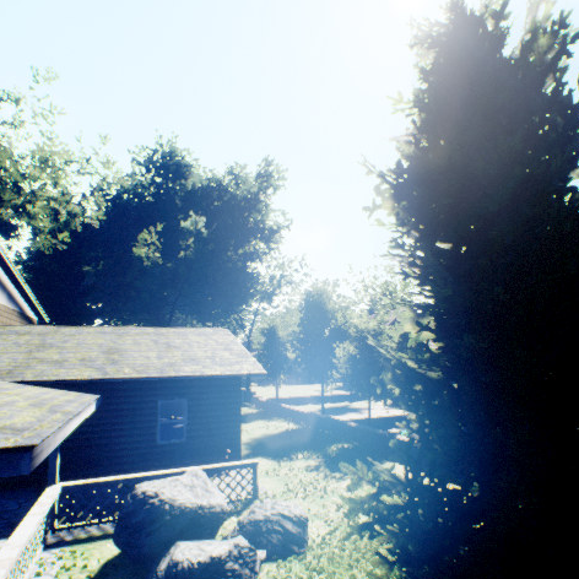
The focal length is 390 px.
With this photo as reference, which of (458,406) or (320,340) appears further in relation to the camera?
(320,340)

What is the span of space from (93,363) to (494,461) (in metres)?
13.2

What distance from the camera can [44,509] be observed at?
7.63 m

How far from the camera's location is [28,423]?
579 centimetres

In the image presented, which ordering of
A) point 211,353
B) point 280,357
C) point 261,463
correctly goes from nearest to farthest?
point 261,463 < point 211,353 < point 280,357

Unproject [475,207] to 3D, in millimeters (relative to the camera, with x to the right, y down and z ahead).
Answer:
(2656, -1141, 5560)

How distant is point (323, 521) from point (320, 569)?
2.31 m

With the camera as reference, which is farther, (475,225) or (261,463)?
(261,463)

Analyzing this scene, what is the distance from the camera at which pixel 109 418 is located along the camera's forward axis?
13866 mm

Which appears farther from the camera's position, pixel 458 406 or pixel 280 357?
pixel 280 357

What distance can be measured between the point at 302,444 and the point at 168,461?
5976 mm

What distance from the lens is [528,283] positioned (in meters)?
5.26

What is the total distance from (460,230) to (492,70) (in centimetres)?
211

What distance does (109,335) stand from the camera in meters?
17.9

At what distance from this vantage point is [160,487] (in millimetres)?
7880

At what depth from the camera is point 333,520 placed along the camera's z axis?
9.02 m

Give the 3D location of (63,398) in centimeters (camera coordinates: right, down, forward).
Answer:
(-557, 273, 984)

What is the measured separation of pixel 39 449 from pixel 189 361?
9976 mm

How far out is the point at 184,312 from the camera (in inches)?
2165

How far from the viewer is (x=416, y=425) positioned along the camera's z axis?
19.9 feet

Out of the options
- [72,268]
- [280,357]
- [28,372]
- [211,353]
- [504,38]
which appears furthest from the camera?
[72,268]

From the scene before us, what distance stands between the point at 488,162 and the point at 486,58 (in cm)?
171

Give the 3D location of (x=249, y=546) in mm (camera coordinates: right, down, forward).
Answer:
(-735, 4805, 6990)
